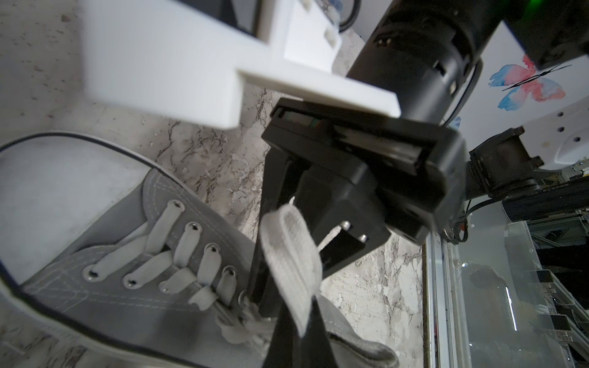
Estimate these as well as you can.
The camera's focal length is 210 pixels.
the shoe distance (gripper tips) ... 9cm
